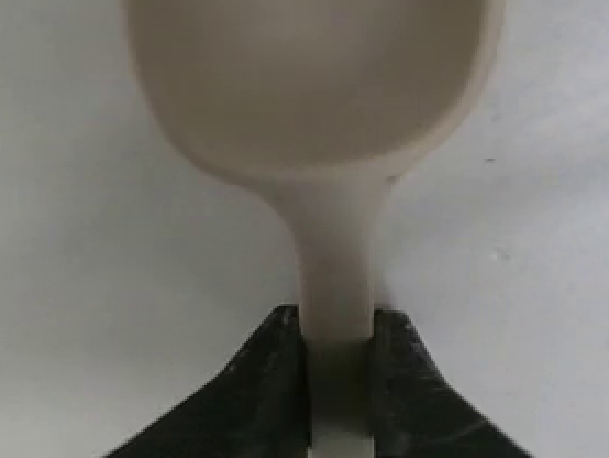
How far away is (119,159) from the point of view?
140 mm

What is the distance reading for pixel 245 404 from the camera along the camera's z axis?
100mm

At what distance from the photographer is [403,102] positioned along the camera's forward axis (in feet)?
0.40

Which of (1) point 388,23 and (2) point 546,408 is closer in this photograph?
(1) point 388,23

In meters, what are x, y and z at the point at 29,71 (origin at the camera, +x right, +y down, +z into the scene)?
(-0.042, -0.024, 0.135)

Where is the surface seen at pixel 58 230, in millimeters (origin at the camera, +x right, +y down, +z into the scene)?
(-41, 0, 148)

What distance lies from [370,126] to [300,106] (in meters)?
0.01

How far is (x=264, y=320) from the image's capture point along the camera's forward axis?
0.451 feet

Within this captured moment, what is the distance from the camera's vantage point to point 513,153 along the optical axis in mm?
133

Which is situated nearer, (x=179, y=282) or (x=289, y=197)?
(x=289, y=197)

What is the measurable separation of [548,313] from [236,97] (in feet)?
0.21

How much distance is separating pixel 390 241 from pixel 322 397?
28 mm

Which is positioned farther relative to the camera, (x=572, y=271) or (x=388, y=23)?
(x=572, y=271)

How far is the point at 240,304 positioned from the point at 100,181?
0.03 metres

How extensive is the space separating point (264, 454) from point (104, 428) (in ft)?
0.29

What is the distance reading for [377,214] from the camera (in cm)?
13.2

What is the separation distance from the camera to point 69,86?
0.14m

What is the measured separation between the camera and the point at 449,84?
121 mm

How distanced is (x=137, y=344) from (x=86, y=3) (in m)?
0.06

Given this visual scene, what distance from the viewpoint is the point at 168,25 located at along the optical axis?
121 mm

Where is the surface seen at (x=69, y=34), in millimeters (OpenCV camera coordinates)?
(-35, -29, 132)
